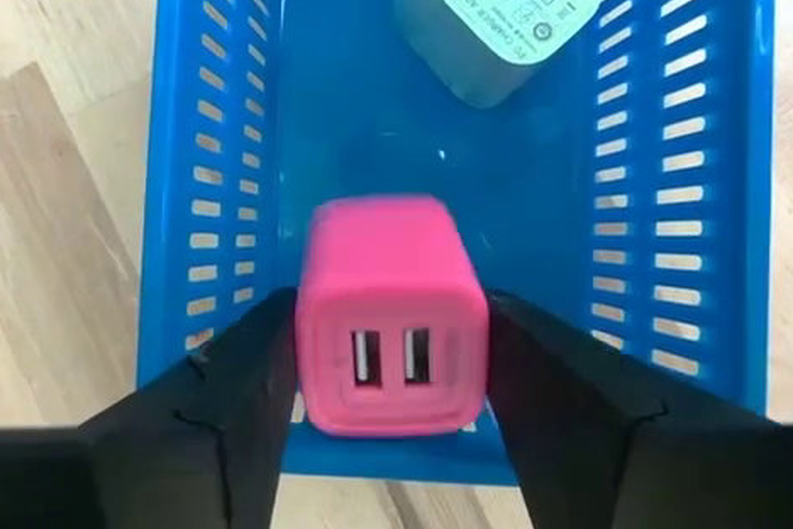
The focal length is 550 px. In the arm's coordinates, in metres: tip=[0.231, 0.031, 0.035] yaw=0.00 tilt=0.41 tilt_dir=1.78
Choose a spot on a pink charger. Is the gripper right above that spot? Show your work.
Pink charger: pixel (390, 343)
Going straight down, the gripper lands at: (398, 313)
Gap right in the image ~ -0.002 m
Gap up in the image ~ -0.003 m
Image right, in the arm's axes = (cos(yaw), sin(yaw)) = (cos(0.00), sin(0.00)) = (1.000, 0.000)
Image up, in the arm's axes = (-sin(yaw), cos(yaw)) = (0.000, 1.000)
Move = gap right * image right + gap up * image up = -0.002 * (1.000, 0.000) + (-0.003) * (0.000, 1.000) = (-0.002, -0.003) m
Goal = tip + move = (0.231, 0.031) + (-0.002, -0.003) = (0.229, 0.028) m
Distance to move = sqrt((-0.002)**2 + (-0.003)**2) = 0.004 m
Lined up (within 0.02 m)? 0.004 < 0.02, so yes
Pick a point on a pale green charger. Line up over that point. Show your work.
Pale green charger: pixel (495, 5)
Going straight down, the gripper lands at: (398, 313)
Gap right in the image ~ 0.020 m
Gap up in the image ~ 0.064 m
Image right, in the arm's axes = (cos(yaw), sin(yaw)) = (cos(0.00), sin(0.00)) = (1.000, 0.000)
Image up, in the arm's axes = (-sin(yaw), cos(yaw)) = (0.000, 1.000)
Move = gap right * image right + gap up * image up = 0.020 * (1.000, 0.000) + 0.064 * (0.000, 1.000) = (0.020, 0.064) m
Goal = tip + move = (0.231, 0.031) + (0.020, 0.064) = (0.251, 0.095) m
Distance to move = sqrt(0.020**2 + 0.064**2) = 0.067 m
Lined up already (within 0.02 m)? 0.067 >= 0.02, so no
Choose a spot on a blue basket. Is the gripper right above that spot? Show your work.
Blue basket: pixel (188, 175)
Going straight down, the gripper lands at: (398, 313)
Gap right in the image ~ -0.042 m
Gap up in the image ~ 0.027 m
Image right, in the arm's axes = (cos(yaw), sin(yaw)) = (cos(0.00), sin(0.00)) = (1.000, 0.000)
Image up, in the arm's axes = (-sin(yaw), cos(yaw)) = (0.000, 1.000)
Move = gap right * image right + gap up * image up = -0.042 * (1.000, 0.000) + 0.027 * (0.000, 1.000) = (-0.042, 0.027) m
Goal = tip + move = (0.231, 0.031) + (-0.042, 0.027) = (0.189, 0.058) m
Distance to move = sqrt((-0.042)**2 + 0.027**2) = 0.050 m
Lined up (within 0.02 m)? 0.050 >= 0.02, so no
